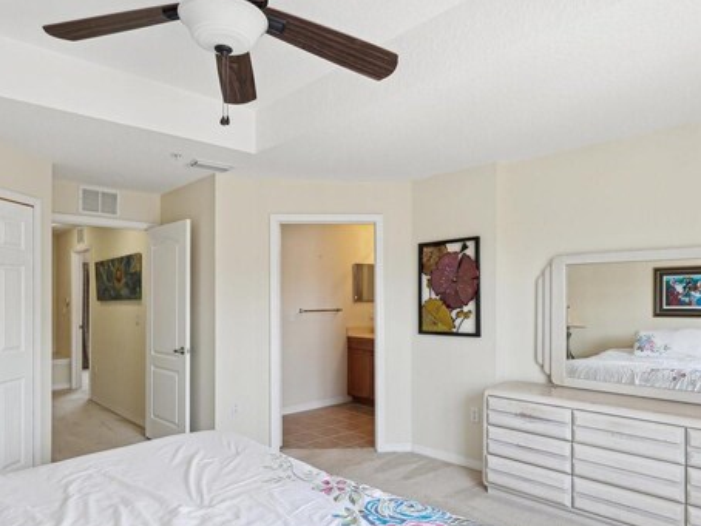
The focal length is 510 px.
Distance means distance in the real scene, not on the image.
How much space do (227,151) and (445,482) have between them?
272 cm

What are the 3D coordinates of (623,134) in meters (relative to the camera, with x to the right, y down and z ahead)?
(1.65, -0.77, 3.13)

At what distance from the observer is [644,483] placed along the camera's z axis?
2592 millimetres

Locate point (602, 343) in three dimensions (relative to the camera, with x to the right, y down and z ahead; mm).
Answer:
(1599, 513, 3194)

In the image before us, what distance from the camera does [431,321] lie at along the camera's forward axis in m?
4.12

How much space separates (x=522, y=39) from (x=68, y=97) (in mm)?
2231

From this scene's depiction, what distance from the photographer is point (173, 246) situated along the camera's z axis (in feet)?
14.2

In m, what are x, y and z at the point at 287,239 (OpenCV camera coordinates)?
(-0.70, -0.25, 5.84)

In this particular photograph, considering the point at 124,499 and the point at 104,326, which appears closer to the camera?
the point at 124,499

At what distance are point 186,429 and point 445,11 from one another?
3398 mm

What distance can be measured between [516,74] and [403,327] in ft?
8.03

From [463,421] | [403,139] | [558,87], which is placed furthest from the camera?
[463,421]

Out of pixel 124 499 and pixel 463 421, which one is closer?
pixel 124 499

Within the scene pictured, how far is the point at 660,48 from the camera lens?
6.76 feet

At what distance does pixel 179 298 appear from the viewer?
13.8ft

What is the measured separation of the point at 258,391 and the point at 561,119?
2.95 meters

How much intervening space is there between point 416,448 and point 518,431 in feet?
4.10

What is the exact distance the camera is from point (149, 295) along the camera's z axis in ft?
15.6

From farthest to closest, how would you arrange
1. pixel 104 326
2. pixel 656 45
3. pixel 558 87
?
1. pixel 104 326
2. pixel 558 87
3. pixel 656 45

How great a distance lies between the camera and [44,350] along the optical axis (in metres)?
3.63

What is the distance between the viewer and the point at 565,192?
3464mm

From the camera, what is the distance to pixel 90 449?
4.36m

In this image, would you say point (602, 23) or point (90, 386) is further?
point (90, 386)
